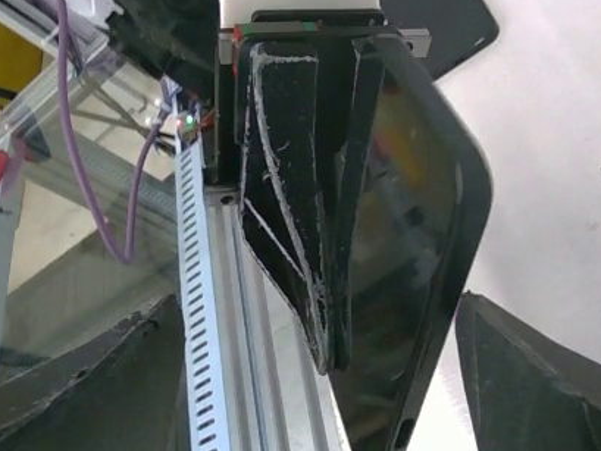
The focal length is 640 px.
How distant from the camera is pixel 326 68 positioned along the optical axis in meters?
0.224

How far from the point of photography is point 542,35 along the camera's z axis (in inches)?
16.48

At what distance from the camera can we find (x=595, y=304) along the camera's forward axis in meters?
0.326

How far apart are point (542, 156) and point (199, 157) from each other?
0.341 meters

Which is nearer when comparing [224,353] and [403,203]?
[403,203]

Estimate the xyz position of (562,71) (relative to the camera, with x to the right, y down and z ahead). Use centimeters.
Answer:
(16.7, -9.8, 39.8)

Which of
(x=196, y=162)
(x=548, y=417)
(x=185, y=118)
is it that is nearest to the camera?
(x=548, y=417)

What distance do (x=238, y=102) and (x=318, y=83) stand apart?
0.030 metres

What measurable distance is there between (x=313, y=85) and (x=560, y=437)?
156 mm

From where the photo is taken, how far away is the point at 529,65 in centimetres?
41.6

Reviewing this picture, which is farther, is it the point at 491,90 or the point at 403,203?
the point at 491,90

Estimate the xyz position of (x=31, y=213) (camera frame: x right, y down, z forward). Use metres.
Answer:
(-0.379, -0.016, 0.911)

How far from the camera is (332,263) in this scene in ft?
0.763

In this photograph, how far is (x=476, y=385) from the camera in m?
0.129

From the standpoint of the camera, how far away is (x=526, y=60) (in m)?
0.418

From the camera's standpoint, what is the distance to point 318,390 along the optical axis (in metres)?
0.421

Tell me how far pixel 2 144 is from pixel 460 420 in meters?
0.846

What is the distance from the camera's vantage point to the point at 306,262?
236mm

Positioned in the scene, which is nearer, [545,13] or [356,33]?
[356,33]

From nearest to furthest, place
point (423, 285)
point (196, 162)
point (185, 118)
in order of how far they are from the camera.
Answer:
point (423, 285)
point (196, 162)
point (185, 118)

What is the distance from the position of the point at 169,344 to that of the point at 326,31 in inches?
5.17

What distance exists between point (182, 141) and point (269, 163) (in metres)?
0.437

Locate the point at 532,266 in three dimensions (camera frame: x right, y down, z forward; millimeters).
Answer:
(133, 24, 357)
